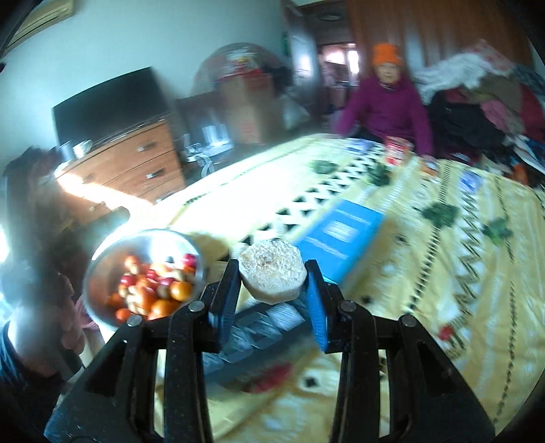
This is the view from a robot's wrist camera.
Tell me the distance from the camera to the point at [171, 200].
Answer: 0.726 m
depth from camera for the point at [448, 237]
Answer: 0.419 m
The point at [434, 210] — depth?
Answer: 0.465 m
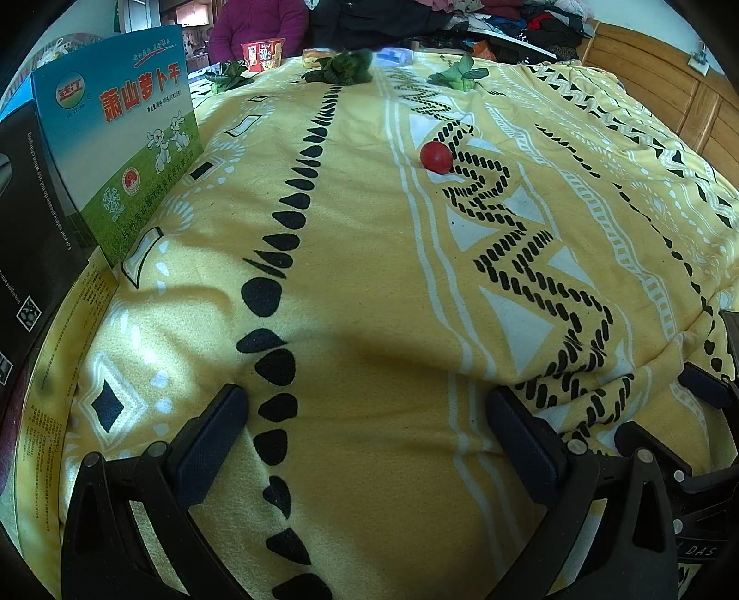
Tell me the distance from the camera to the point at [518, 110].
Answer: 0.331 m
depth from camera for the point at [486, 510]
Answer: 0.069 m
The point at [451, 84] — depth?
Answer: 0.422 m
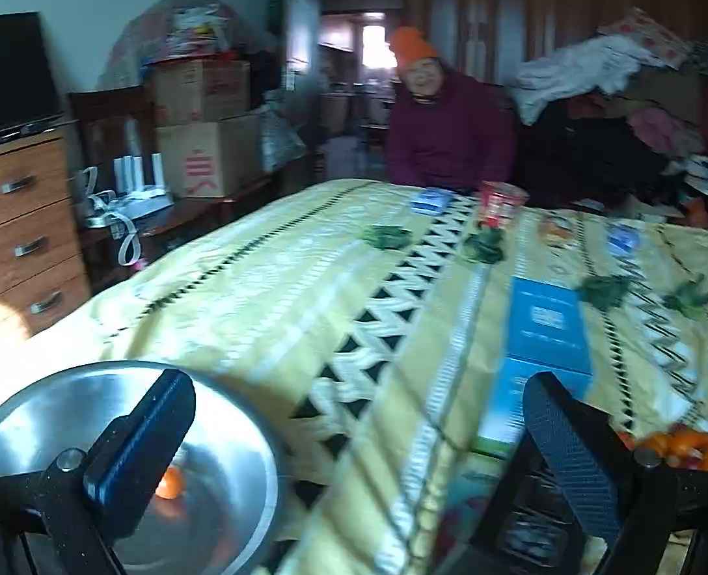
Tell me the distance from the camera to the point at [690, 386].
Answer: 0.449 m
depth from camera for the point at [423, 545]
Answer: 0.282 m
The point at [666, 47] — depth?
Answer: 1.119 m
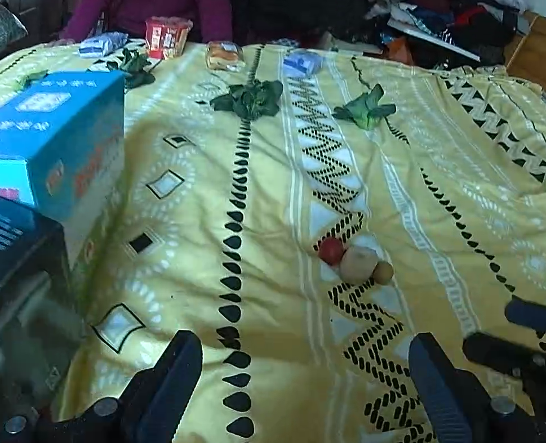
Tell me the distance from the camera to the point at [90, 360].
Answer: 0.211 m
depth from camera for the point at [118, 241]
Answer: 0.314 m
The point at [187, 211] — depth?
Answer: 0.350 m
